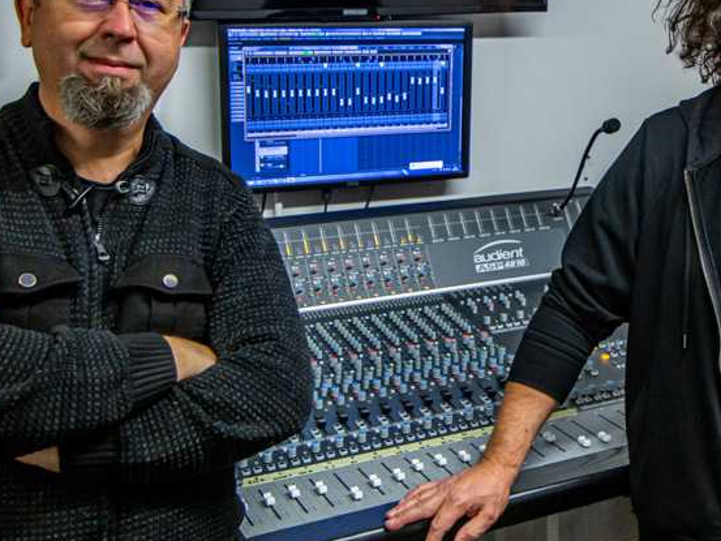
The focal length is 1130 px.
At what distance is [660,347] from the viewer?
170 cm

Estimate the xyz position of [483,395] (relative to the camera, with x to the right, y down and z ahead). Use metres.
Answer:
(0.22, 0.23, 2.05)

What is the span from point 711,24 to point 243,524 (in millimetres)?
1098

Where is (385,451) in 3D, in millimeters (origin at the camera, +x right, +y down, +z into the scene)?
(41, 301, 1877)

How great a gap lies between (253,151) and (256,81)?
0.47ft

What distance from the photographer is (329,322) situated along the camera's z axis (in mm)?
2199

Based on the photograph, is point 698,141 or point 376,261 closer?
point 698,141

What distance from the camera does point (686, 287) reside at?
167cm

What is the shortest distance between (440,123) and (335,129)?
26 cm

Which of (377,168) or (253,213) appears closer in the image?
(253,213)

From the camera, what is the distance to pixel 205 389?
1.44 m

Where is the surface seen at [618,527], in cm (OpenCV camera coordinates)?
(74, 74, 319)

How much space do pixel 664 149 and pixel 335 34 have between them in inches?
34.2

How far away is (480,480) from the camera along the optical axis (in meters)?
1.72

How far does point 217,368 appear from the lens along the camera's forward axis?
1.48 metres

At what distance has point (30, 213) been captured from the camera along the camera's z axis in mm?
1485

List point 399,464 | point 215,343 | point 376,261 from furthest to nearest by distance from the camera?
point 376,261
point 399,464
point 215,343

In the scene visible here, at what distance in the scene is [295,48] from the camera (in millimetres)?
2363

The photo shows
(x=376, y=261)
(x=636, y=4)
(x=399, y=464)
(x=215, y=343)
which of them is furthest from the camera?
(x=636, y=4)

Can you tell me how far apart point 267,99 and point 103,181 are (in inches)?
33.8

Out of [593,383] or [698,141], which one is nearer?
[698,141]

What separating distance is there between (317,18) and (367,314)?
64 centimetres

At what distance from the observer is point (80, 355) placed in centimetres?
138
